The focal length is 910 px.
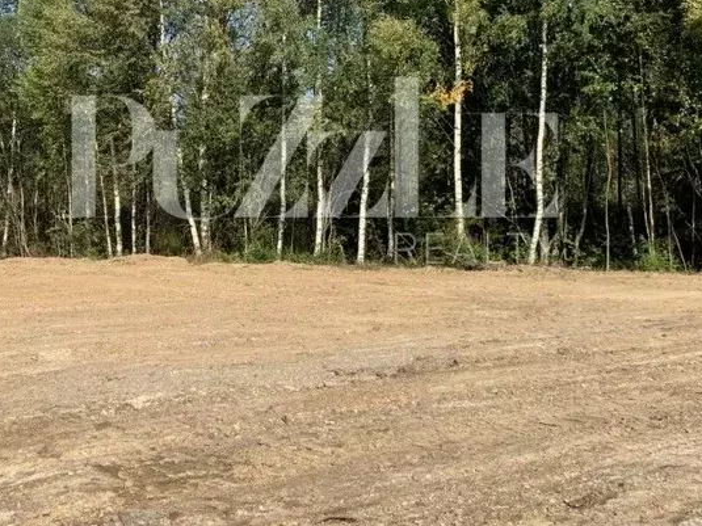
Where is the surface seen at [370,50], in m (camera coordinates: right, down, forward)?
(0.46, -4.96, 21.00)

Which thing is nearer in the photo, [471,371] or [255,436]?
[255,436]

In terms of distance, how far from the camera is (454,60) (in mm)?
21254

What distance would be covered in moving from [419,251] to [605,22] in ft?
22.5

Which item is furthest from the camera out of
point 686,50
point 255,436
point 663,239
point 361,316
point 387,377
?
point 663,239

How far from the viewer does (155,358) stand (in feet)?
31.0

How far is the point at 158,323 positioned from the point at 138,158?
11.7 metres

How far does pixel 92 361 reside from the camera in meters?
9.35

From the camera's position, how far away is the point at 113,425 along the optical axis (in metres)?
6.79

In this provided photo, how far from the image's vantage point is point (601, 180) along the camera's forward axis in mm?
23948

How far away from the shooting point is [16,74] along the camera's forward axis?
2715cm

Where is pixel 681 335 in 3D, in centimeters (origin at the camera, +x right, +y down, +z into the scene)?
(368, 78, 1051)

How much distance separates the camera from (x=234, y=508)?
5073mm

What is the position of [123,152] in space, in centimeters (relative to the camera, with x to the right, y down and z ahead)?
(-595, -288, 2352)

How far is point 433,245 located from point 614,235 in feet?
16.8

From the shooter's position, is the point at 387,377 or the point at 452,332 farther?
the point at 452,332

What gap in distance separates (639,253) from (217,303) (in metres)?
11.7

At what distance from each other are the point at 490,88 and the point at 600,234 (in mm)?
5092

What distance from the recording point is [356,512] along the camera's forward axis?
4981 mm

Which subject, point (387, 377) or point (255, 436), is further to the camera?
point (387, 377)

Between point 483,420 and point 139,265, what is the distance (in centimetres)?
1552

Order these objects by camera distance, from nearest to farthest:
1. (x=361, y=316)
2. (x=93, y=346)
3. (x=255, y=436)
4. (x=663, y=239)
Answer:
1. (x=255, y=436)
2. (x=93, y=346)
3. (x=361, y=316)
4. (x=663, y=239)

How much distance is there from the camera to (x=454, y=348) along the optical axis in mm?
9917
